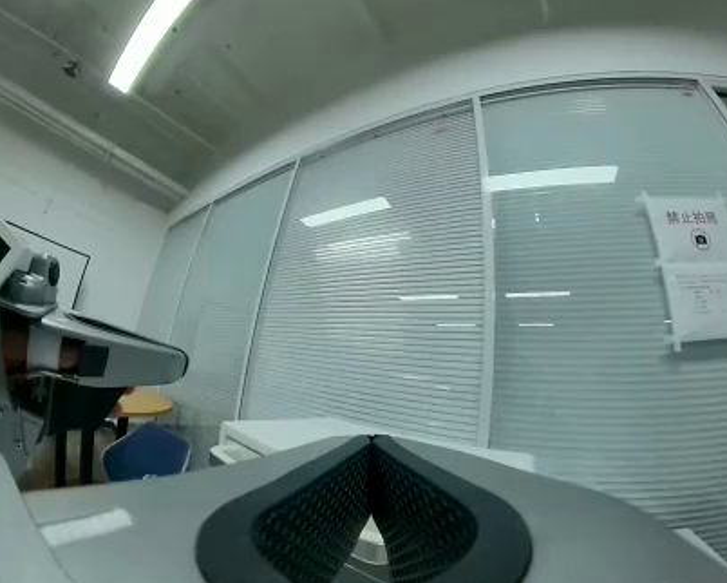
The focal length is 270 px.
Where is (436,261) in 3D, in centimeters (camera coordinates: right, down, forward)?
(25.2, -10.4, 91.7)

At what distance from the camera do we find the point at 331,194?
52.82 inches

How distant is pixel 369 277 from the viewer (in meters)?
1.045

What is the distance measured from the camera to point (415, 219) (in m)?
1.026

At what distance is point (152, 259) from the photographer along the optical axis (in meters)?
2.630

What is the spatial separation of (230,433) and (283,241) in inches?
47.16

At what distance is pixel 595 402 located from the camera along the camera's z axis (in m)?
0.534

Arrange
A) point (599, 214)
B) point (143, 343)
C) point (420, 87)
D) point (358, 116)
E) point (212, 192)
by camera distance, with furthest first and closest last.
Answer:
point (212, 192) > point (358, 116) > point (420, 87) > point (599, 214) > point (143, 343)

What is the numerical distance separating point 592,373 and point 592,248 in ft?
1.188

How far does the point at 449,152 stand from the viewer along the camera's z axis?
104.9cm

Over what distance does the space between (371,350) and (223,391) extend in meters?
0.892

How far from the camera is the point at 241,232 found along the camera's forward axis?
5.615 feet

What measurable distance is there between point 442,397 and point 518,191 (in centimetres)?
73.4

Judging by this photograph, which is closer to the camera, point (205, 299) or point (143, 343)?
point (143, 343)

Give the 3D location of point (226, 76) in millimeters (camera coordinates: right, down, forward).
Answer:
(-1348, -2116, 2155)

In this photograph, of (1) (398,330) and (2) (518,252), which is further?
(1) (398,330)

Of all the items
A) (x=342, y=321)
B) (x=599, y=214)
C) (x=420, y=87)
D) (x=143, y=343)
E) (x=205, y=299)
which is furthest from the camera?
(x=205, y=299)

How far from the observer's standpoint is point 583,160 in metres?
0.736

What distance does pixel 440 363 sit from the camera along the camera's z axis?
0.795 m

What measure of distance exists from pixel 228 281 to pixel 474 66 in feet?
6.057

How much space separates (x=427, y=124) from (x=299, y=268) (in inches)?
36.50

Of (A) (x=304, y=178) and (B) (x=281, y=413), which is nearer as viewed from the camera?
(B) (x=281, y=413)

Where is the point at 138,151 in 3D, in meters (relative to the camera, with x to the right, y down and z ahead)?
(-2.585, -1.633, 2.453)
